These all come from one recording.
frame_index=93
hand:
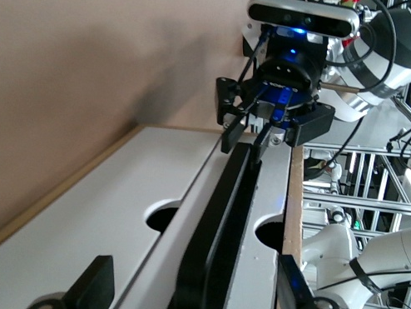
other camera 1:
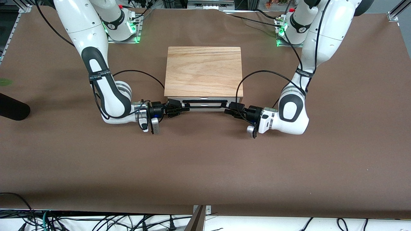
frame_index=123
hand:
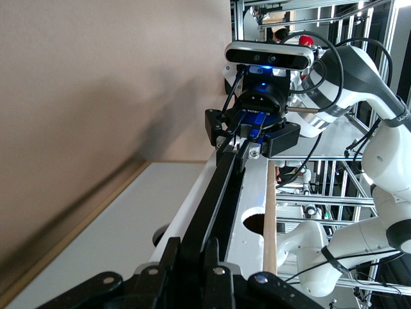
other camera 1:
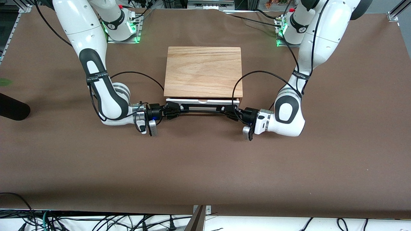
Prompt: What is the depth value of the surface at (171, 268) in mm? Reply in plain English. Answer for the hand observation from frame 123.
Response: The range from the camera to the surface at (171, 268) is 128 millimetres.

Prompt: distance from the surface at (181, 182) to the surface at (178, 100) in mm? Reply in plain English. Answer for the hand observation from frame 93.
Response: The direct distance between the surface at (181, 182) and the surface at (178, 100) works out to 285 millimetres.

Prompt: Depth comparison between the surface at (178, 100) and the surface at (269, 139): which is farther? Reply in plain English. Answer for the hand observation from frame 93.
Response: Of the surface at (178, 100) and the surface at (269, 139), the more distant from the viewpoint is the surface at (178, 100).

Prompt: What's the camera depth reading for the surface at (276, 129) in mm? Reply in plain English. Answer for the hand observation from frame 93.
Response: The estimated depth of the surface at (276, 129) from the camera is 339 millimetres.

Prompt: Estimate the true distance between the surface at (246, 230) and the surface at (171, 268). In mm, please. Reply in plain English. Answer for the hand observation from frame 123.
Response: Taking depth into account, the surface at (246, 230) and the surface at (171, 268) are 91 millimetres apart.

